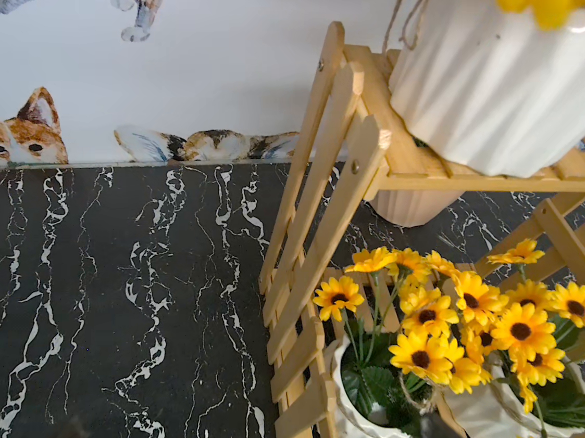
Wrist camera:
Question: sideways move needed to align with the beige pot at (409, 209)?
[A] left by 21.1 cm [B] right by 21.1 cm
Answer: B

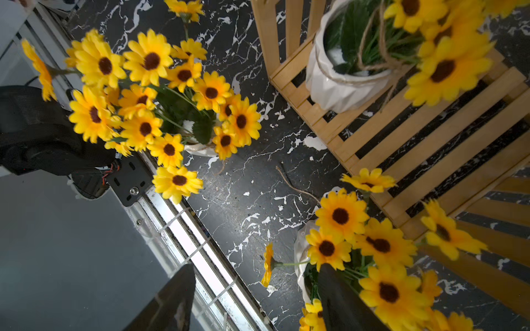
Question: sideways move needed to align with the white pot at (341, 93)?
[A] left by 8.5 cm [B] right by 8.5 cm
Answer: B

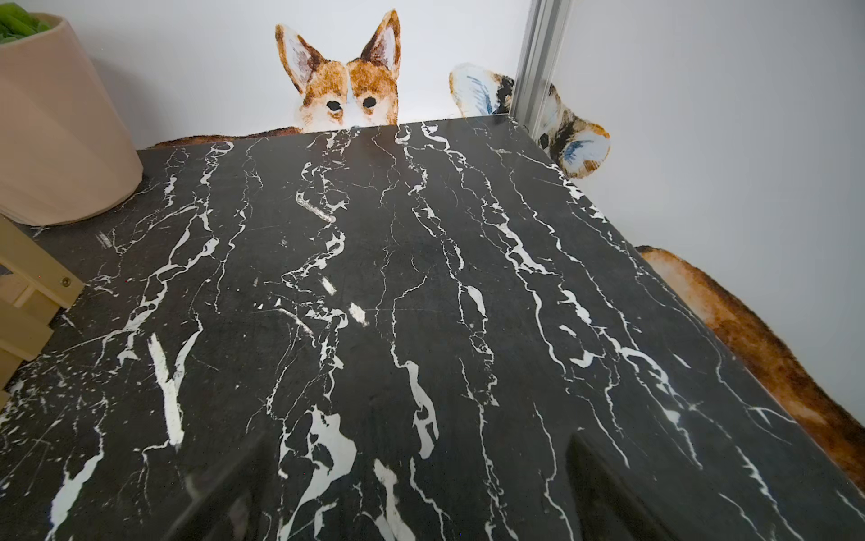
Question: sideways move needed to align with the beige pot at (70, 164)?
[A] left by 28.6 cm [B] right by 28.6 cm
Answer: A

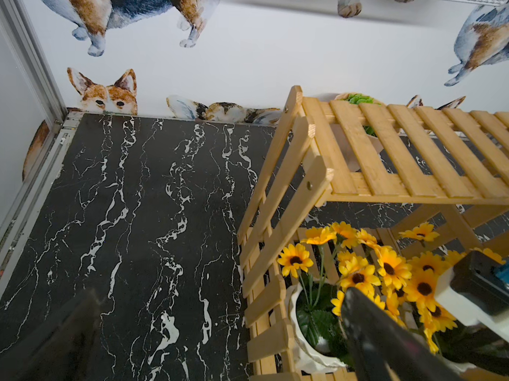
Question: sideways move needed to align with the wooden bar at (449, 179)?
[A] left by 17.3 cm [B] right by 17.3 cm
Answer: B

